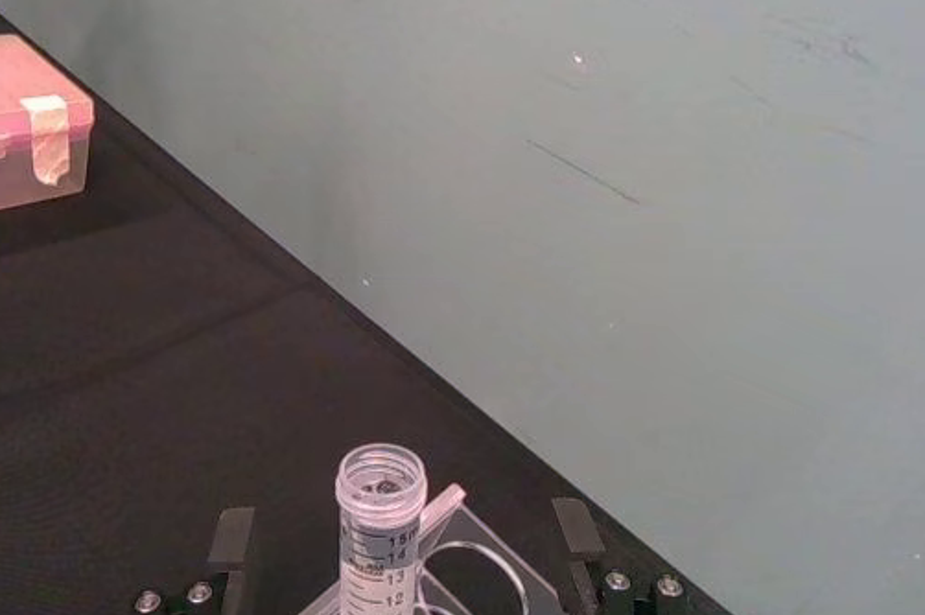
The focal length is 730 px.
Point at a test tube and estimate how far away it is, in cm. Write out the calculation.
Position in the image: (380, 549)
Opposite edges: (339, 561), (419, 561)
Size in the image = 419 - 339 = 80 px
Real size ≈ 1.7 cm
Distance = focal length · real size / size in the image = 730 · 1.7 / 80 = 15.5 cm
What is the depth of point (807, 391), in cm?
59.9
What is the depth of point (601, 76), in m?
0.628
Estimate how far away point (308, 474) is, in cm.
29.0
